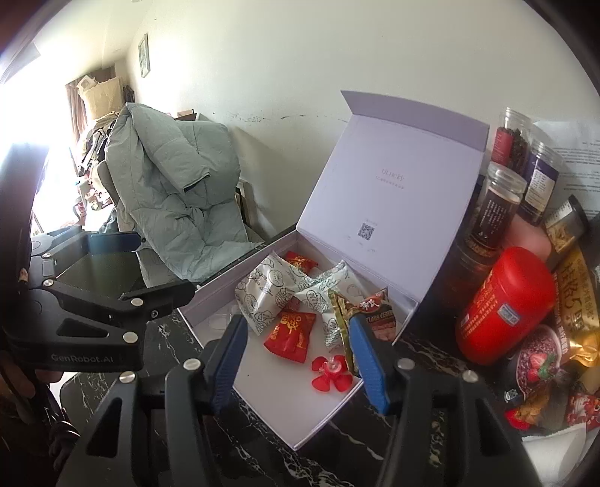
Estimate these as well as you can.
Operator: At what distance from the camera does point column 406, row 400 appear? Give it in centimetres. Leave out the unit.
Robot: 5.7
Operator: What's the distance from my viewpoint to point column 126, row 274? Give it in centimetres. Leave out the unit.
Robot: 85.0
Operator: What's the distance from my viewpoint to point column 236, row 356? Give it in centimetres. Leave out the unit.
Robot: 9.5
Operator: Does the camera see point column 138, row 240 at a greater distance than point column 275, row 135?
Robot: No
